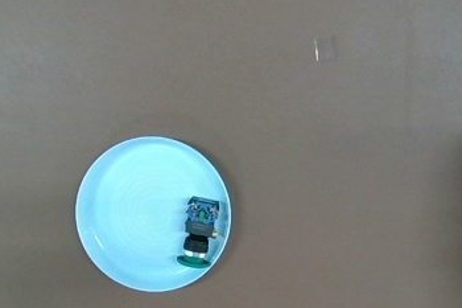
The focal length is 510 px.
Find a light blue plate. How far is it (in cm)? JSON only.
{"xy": [133, 206], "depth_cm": 61.1}
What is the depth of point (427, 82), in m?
0.582
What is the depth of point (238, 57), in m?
0.594
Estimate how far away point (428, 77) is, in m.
0.582
